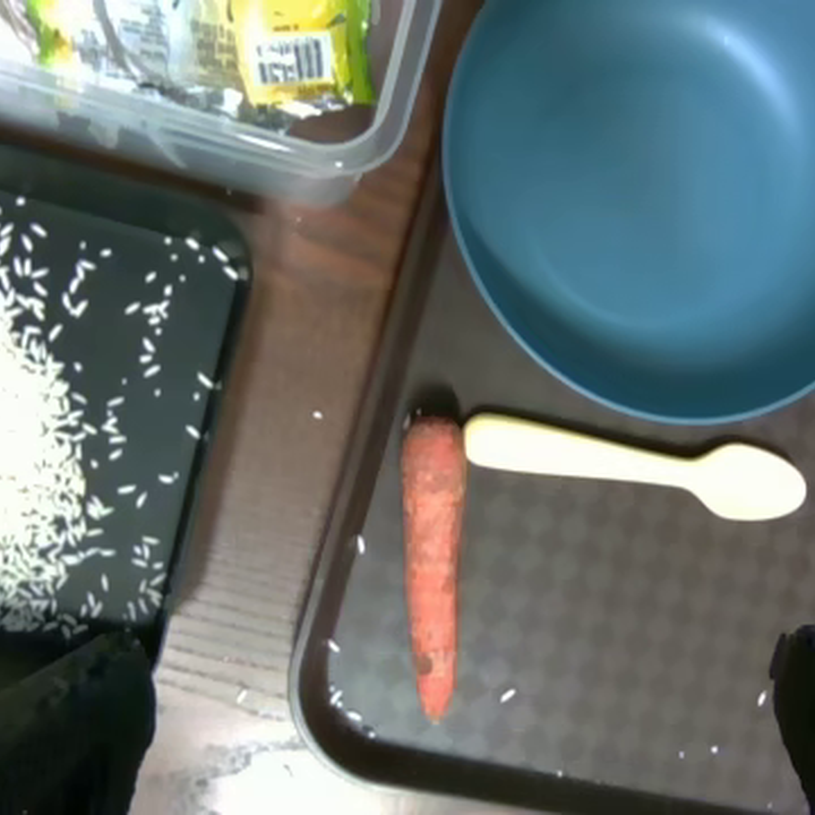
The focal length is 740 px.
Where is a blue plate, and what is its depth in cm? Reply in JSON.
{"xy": [682, 146], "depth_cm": 33.3}
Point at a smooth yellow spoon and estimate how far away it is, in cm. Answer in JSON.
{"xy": [741, 478], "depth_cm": 33.2}
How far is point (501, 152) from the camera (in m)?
0.315
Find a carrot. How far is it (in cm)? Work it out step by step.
Pixel: (435, 462)
Edges: (433, 419), (433, 721)
Size in the image = 721 - 419 = 302 px
Actual size ≈ 12.8 cm
Distance = focal length × actual size / size in the image = 740 × 12.8 / 302 = 31.4 cm
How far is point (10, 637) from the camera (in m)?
0.285
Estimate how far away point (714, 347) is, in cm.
32.9
